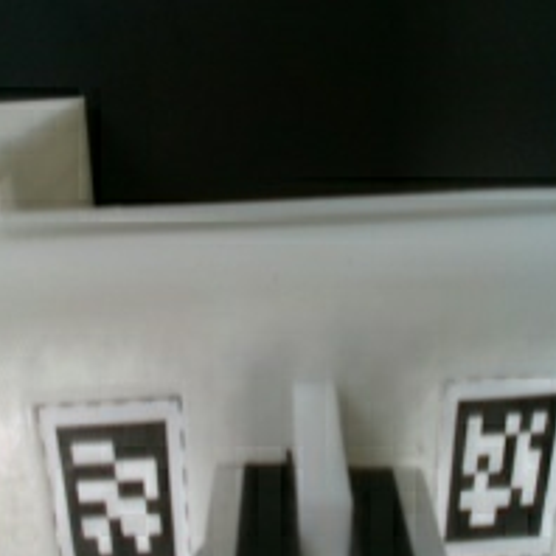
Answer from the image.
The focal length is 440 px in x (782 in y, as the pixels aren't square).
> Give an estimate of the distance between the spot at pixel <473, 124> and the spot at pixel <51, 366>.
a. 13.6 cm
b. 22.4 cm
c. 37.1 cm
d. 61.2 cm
a. 13.6 cm
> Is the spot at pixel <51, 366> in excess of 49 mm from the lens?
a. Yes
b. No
a. Yes
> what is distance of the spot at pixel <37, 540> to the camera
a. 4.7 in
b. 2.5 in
a. 4.7 in
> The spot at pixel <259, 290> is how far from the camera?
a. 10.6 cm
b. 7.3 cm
a. 10.6 cm
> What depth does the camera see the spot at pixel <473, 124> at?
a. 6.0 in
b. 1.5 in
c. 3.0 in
a. 6.0 in
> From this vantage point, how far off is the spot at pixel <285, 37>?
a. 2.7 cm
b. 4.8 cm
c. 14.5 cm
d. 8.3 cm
c. 14.5 cm
